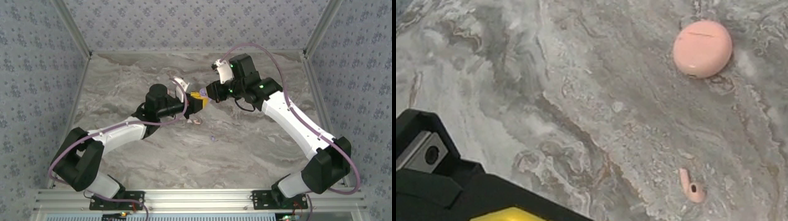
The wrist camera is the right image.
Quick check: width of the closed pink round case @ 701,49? 49 mm
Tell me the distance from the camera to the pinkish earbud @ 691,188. 367 mm
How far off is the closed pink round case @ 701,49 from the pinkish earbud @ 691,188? 113 mm
